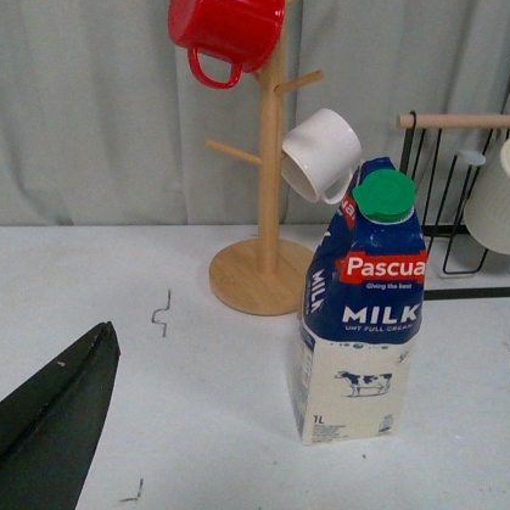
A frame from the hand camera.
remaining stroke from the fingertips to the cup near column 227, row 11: 29.7 centimetres.
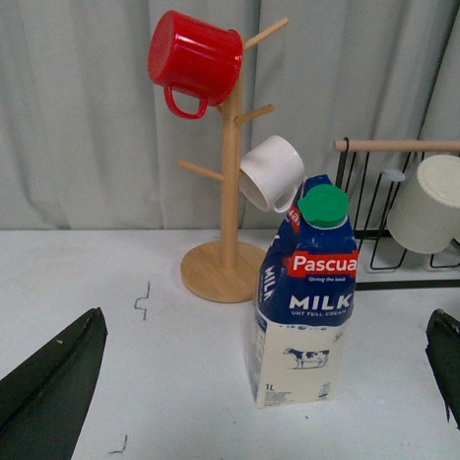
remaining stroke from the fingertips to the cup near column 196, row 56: 29.7 centimetres.
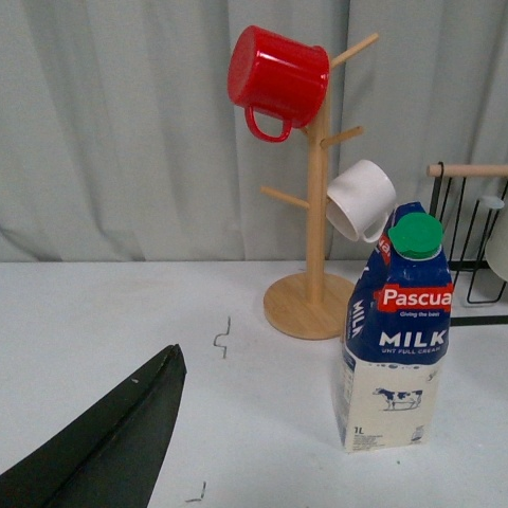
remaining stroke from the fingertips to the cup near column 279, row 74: 29.7 centimetres.
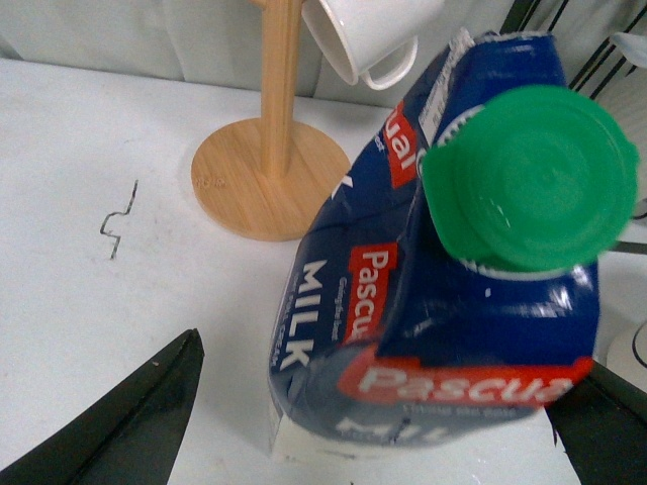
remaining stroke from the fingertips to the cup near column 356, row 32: 16.3 centimetres.
